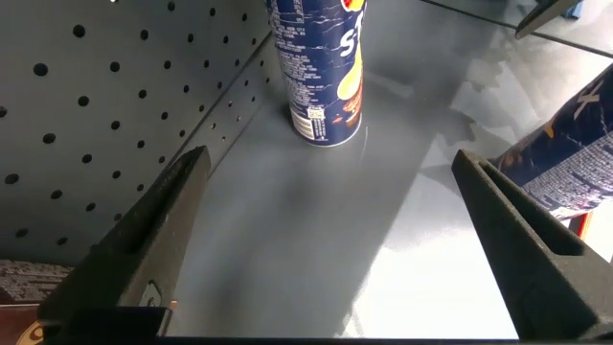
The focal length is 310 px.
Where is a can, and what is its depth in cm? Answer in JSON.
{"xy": [316, 25], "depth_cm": 17.0}
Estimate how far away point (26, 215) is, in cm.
16.6
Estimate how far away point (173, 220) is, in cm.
9.0
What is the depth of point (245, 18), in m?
0.249
